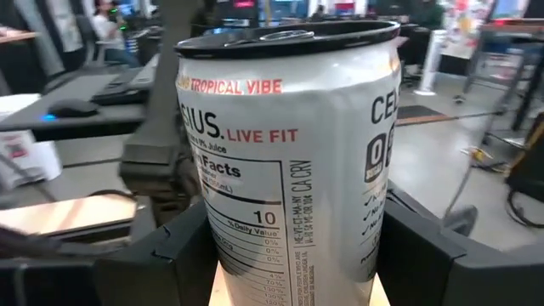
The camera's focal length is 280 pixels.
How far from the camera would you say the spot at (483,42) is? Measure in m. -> It's roughly 3.69 m from the lens.
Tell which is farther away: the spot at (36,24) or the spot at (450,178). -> The spot at (36,24) is deeper.
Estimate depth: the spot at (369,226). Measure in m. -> The spot at (369,226) sits about 0.07 m away.
